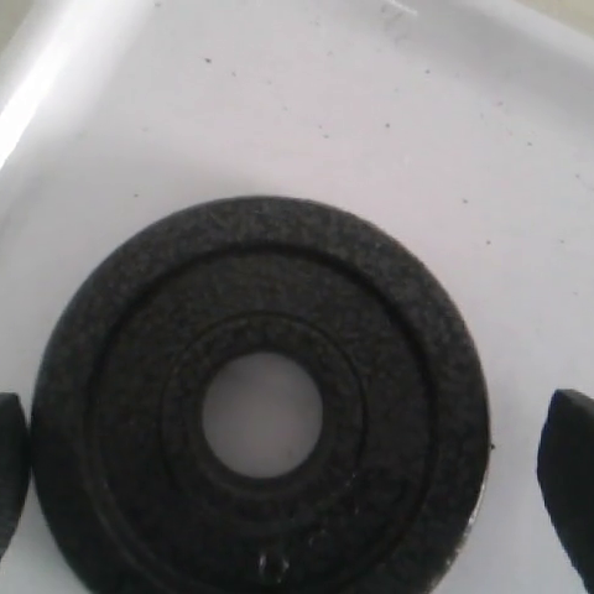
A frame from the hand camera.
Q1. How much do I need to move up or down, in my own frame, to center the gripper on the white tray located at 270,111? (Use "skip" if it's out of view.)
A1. 0.056 m up

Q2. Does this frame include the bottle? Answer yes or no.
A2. no

